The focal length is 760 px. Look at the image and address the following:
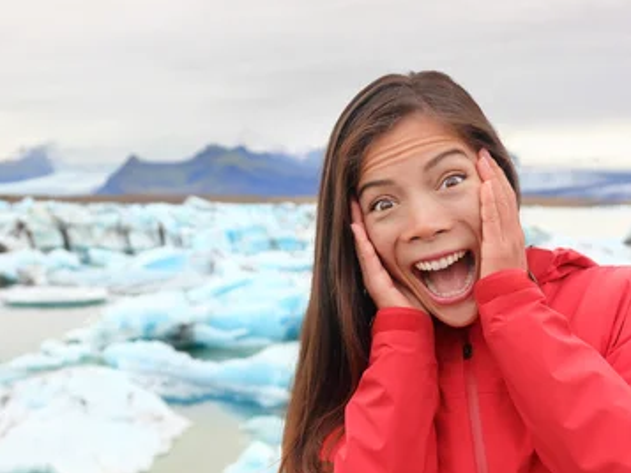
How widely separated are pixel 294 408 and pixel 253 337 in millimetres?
11030

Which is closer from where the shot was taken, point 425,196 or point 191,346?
point 425,196

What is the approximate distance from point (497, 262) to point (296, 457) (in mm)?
542

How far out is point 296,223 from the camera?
2842 centimetres

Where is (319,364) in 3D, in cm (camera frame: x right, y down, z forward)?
(1, 23, 137)

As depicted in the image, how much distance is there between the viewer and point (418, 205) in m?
1.17

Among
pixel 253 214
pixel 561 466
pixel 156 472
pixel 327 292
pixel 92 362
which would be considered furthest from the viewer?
pixel 253 214

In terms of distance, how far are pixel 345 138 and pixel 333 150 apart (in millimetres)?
32

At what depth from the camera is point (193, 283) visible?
1894cm

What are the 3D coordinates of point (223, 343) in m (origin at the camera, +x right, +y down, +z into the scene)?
(-1.48, 1.73, 12.16)

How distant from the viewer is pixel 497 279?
42.1 inches

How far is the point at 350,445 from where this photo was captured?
1.12 meters

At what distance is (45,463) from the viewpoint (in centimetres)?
647

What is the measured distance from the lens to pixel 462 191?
3.83 feet

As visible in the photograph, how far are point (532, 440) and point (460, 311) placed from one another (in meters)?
0.21

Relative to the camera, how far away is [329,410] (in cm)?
137

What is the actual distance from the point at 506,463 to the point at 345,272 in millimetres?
405

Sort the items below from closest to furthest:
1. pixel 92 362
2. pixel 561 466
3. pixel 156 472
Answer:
pixel 561 466 < pixel 156 472 < pixel 92 362

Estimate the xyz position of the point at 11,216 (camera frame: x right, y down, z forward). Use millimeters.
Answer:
(-9690, -660, 23578)

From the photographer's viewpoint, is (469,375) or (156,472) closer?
(469,375)

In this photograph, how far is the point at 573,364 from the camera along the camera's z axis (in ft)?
3.33

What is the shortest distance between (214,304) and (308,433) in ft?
38.2

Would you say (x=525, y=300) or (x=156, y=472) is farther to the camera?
(x=156, y=472)
